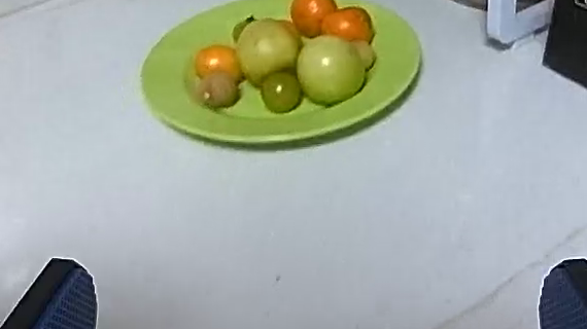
**Question:** Tell me the width of the green apple seen at 329,62 in the real world. Answer in centimetres. Just the number.
**Answer:** 4.5

**Question:** Tell me how far into the scene the green apple seen at 329,62 sits, measured from the camera. Answer in centimetres. Just the number.
**Answer:** 44.2

**Question:** Between the lime green plate seen at 248,122 and the orange seen at 311,6, how far is it (centimetres)? Just the number.
**Answer:** 13.2

**Question:** closest to cam between the orange seen at 311,6 and the lime green plate?
**Answer:** lime green plate

